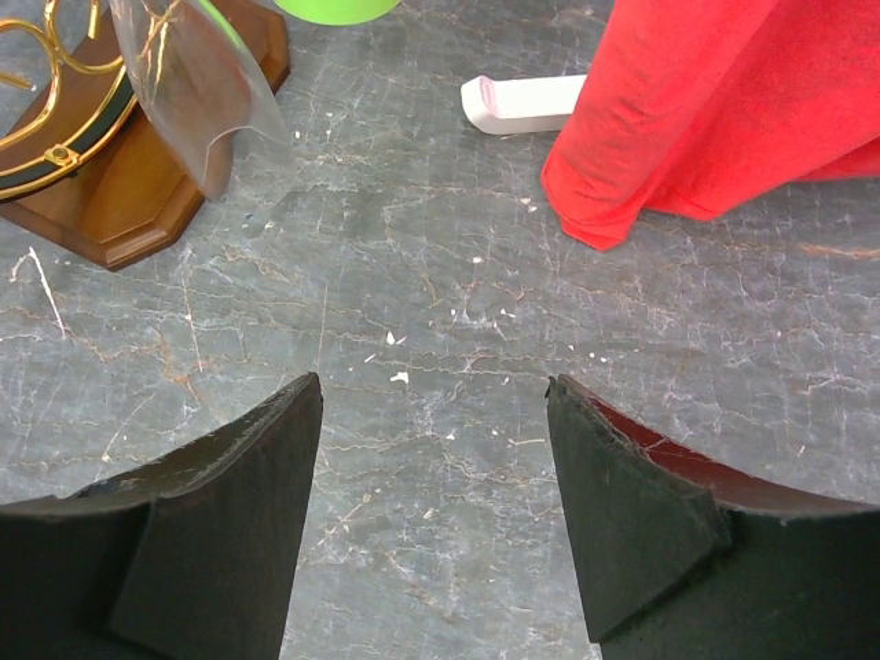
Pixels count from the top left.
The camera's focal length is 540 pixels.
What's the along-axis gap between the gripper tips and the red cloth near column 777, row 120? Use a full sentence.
The remaining forward travel before the fingers are even with the red cloth is 15.9cm.
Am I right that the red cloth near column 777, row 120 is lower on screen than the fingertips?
No.
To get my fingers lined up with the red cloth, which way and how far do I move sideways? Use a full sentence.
The left-right offset of the red cloth with respect to the end effector is 16.6cm to the right.
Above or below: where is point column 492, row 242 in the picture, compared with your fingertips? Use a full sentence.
In the picture, point column 492, row 242 is above the fingertips.
